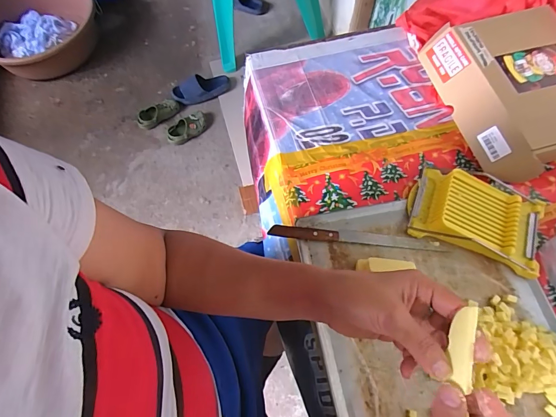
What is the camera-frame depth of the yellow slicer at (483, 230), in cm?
52.4
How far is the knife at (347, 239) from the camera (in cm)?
52.5
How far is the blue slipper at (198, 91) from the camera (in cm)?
160.5
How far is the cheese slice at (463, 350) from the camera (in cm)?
26.7
